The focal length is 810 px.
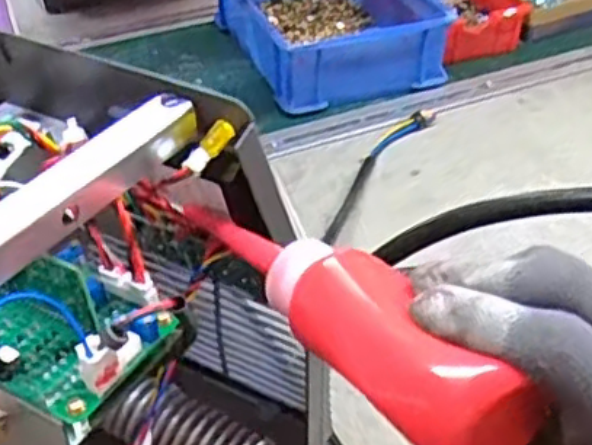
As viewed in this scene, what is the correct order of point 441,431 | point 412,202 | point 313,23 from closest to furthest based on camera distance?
point 441,431, point 412,202, point 313,23

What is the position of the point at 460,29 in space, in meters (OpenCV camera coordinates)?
(0.195, -0.228, 0.969)

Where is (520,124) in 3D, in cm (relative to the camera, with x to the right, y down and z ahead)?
(23.7, -10.4, 86.5)

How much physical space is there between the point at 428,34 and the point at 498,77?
11.1 cm

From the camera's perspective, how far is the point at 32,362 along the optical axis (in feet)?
0.919

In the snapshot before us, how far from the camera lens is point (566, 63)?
982 millimetres

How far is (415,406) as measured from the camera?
23.5cm

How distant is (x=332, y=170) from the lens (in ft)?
2.615

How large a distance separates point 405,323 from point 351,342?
18mm

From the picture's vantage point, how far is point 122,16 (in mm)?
1114

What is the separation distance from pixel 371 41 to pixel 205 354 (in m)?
0.507

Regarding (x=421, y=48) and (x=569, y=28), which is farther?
(x=569, y=28)

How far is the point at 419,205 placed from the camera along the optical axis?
0.765m

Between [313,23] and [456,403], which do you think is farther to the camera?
[313,23]

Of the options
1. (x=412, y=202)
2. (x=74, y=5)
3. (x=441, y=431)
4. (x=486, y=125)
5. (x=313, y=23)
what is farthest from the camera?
(x=74, y=5)

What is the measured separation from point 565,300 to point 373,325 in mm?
58

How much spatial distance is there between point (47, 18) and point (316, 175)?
56.7cm

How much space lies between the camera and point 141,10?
44.45 inches

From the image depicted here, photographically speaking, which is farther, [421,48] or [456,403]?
[421,48]

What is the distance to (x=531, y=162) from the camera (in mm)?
806

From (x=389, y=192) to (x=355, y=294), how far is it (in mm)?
518

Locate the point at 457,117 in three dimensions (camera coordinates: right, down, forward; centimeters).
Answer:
(17.1, -11.2, 86.5)

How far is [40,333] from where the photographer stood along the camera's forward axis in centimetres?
29.1
